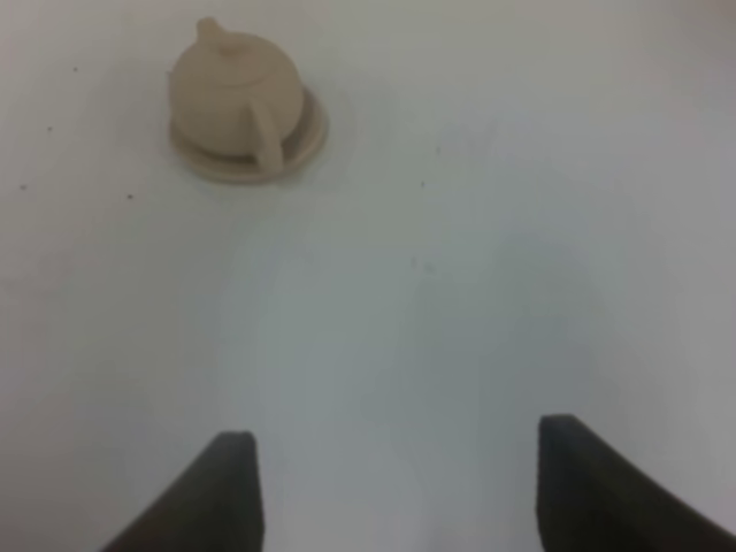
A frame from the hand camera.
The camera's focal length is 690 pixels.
The teapot at x=235, y=84 appears at a camera distance of 44 centimetres.
Compared with point x=702, y=358, point x=506, y=66 is farther from the lens by 17 centimetres.
The disc at x=308, y=139 is at a depth of 50 centimetres.
The disc at x=308, y=139 and the teapot at x=235, y=84 sit about 8 centimetres from each other.
